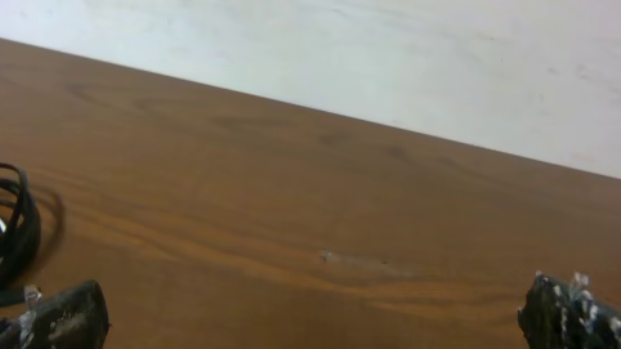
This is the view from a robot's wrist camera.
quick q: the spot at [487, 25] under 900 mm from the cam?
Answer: Yep
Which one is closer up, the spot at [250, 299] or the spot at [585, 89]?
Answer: The spot at [250, 299]
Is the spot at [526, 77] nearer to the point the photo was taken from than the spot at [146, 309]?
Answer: Nope
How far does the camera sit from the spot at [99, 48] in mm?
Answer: 607 mm
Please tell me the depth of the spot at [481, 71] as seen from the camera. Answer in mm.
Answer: 573 mm
